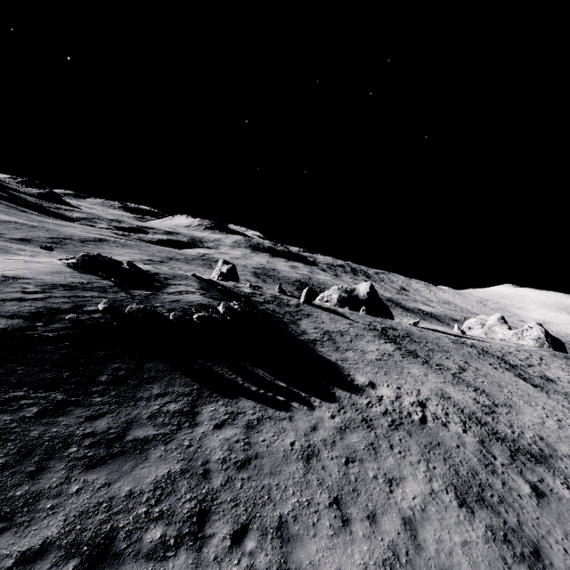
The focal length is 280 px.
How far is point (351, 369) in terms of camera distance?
2038cm

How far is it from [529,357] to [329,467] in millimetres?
51087

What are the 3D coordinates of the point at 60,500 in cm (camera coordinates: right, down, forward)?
(-513, 492, 650)

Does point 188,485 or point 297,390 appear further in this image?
point 297,390

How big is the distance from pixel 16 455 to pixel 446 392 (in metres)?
23.2

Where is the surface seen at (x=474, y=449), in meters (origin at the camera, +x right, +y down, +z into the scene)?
(9.21, 8.00, 13.88)

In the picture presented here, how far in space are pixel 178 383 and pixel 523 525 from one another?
1367 cm

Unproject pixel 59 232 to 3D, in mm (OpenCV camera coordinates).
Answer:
(-57087, -13399, 72062)

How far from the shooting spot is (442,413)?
16984 mm

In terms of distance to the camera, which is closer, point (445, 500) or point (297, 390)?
point (445, 500)

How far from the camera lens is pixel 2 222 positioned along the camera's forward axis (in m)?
65.1

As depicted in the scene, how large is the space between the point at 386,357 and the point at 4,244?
34.3m

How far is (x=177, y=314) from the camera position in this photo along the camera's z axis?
16688 millimetres

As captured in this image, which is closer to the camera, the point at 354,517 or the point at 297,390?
the point at 354,517

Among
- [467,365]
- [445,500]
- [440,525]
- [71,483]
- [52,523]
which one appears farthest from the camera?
[467,365]

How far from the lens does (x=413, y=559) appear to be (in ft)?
24.8

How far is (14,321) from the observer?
41.2ft

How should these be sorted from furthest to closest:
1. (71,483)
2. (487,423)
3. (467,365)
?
(467,365) → (487,423) → (71,483)

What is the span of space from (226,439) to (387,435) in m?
7.66

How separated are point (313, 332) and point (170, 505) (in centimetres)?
2012

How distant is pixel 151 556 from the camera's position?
6.01m

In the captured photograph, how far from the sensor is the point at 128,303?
17328 mm

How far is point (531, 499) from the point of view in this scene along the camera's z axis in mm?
11219
